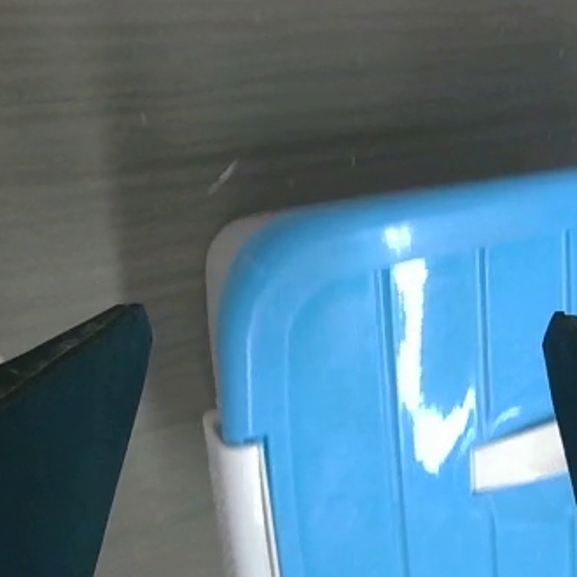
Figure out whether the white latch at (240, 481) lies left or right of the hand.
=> Left
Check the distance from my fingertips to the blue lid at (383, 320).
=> 10.7 cm
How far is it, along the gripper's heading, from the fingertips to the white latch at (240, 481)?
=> 0.7 cm
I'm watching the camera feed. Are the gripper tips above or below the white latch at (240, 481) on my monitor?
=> Above
